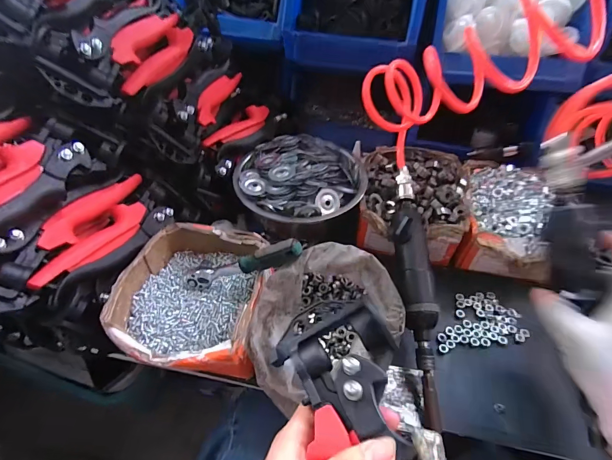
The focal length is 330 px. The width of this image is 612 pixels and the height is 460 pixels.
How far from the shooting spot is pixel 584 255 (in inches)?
11.55

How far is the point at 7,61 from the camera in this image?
1.119ft

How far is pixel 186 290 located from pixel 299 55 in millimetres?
382

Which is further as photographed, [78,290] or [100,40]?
[100,40]

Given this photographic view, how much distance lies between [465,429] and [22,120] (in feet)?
1.864

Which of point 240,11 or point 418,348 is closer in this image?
point 418,348

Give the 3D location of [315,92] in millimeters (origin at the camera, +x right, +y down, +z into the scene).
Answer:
(19, -267, 654)

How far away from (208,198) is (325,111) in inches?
11.63

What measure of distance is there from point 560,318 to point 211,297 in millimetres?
337

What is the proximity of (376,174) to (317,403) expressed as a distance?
0.336m

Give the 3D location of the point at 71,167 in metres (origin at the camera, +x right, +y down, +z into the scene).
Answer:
(-0.243, -0.065, 0.351)

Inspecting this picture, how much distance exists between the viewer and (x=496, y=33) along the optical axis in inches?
17.94

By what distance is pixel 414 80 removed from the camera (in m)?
0.429

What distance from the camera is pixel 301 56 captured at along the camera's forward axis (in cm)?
51.6

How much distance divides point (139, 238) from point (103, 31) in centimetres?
24.0

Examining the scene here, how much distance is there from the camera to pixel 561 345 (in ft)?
0.890

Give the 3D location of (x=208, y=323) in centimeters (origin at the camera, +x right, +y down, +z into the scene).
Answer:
(-10.5, 10.0, 35.8)

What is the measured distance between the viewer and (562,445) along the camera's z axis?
1.013 ft

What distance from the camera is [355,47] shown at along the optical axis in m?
0.496

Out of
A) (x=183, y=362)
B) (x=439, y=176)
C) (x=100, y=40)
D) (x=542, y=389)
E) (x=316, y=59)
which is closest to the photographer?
(x=183, y=362)

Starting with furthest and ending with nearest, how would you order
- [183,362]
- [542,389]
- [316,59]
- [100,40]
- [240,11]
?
[240,11] → [316,59] → [100,40] → [542,389] → [183,362]

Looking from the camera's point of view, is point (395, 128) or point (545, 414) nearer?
point (545, 414)

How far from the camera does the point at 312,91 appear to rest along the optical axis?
64.8 centimetres
